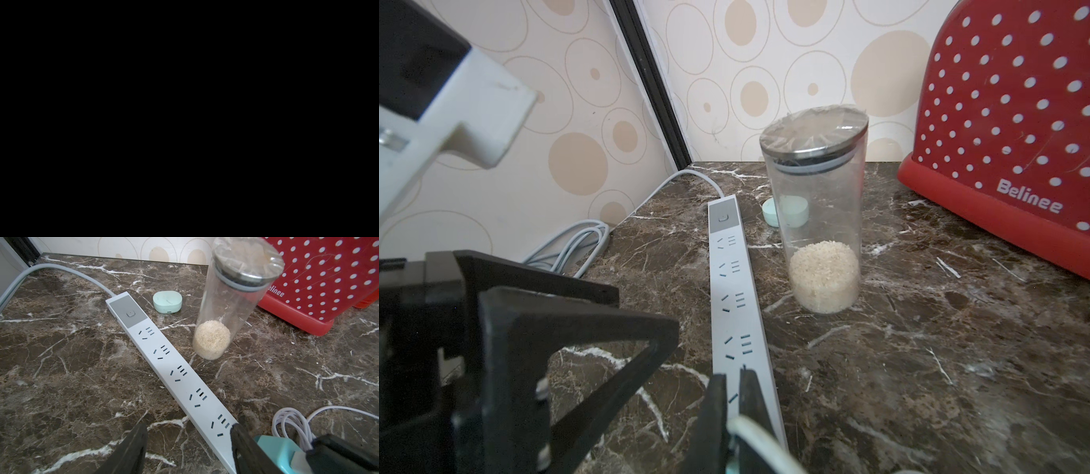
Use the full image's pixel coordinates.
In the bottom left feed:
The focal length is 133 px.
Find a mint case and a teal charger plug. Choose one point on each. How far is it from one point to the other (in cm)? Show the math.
Mint case: at (166, 301), depth ≈ 26.3 cm
Teal charger plug: at (281, 452), depth ≈ 12.3 cm
Difference in the image plane ≈ 22.4 cm
Depth difference = 26.3 − 12.3 = 14.0 cm
Distance = √(difference in the image plane² + depth difference²) = √(22.4² + 14.0²) = 26.4 cm
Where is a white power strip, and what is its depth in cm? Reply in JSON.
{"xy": [180, 372], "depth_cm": 19.5}
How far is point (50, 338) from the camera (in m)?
0.228
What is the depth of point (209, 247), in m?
0.388
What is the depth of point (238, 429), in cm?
8.3
